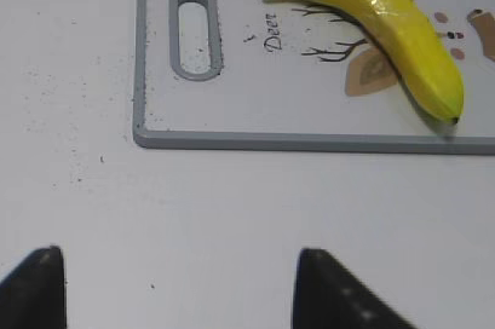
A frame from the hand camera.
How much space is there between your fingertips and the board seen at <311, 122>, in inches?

12.7 in in a straight line.

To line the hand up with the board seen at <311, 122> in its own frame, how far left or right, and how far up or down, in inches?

Go 3.8 in right and 2.7 in down.

